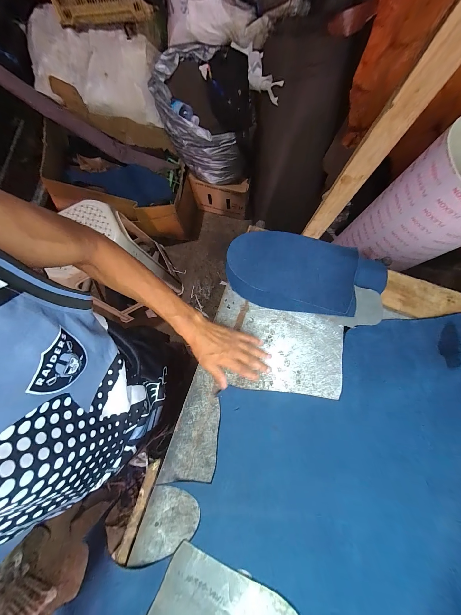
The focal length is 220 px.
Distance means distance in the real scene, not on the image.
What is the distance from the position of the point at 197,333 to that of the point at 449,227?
28.55 inches

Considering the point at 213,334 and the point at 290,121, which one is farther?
the point at 290,121

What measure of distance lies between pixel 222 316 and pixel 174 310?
0.122m

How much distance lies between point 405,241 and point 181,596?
3.374 feet

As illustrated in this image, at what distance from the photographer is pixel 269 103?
0.994 m

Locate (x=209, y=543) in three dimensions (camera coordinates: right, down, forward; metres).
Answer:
(-0.039, 0.444, 0.420)

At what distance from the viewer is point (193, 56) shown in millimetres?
976

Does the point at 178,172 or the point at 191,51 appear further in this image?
the point at 178,172

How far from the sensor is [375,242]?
0.817m

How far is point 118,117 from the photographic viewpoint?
3.788 ft

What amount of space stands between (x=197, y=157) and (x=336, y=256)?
0.956 meters

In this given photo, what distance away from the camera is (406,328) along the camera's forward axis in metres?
0.496

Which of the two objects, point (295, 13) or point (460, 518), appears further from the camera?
point (295, 13)

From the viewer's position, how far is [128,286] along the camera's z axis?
1.234ft

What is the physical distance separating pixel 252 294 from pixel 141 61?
1335 millimetres

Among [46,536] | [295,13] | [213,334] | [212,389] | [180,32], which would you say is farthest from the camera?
[46,536]

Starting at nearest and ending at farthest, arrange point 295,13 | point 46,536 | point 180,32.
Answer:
point 295,13
point 180,32
point 46,536

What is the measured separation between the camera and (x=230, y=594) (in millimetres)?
403

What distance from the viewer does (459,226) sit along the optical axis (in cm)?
58.1

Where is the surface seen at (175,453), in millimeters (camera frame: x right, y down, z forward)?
(-107, 286, 436)

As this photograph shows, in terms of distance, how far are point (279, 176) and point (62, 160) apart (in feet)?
3.780

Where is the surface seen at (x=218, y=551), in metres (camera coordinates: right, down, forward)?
(-0.023, 0.458, 0.419)

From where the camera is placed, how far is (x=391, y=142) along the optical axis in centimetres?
28.3
